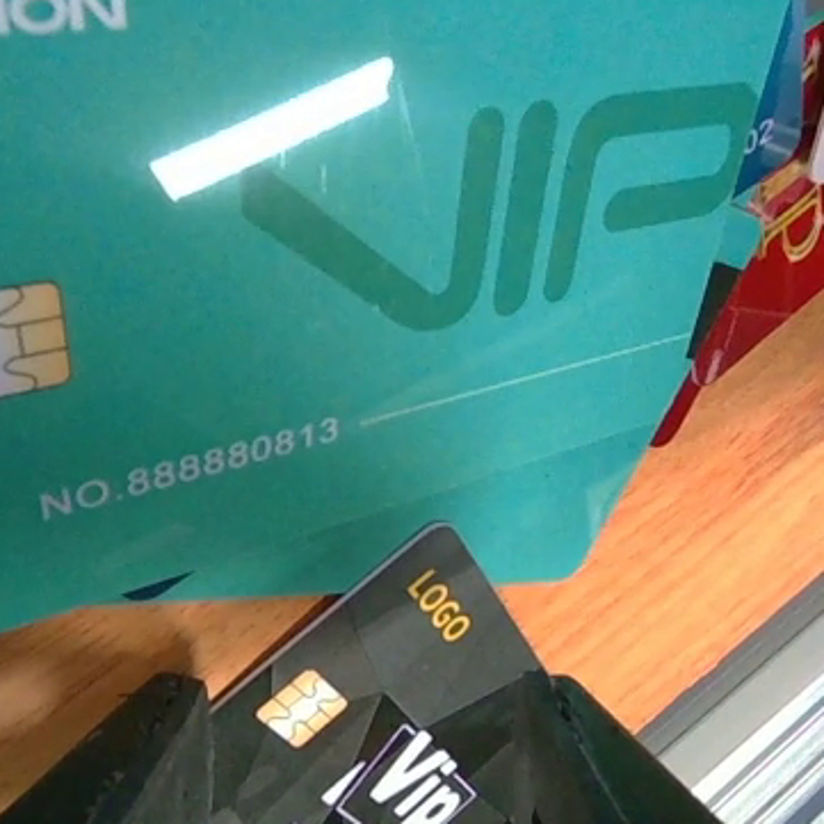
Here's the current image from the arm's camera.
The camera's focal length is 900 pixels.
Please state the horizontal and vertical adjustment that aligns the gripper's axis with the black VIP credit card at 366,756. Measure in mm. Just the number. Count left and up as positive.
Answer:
-1, -20
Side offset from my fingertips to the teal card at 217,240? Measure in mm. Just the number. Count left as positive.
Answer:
11
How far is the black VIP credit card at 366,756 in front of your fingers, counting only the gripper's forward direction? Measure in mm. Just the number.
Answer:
14
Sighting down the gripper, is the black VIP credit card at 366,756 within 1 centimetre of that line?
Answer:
No.
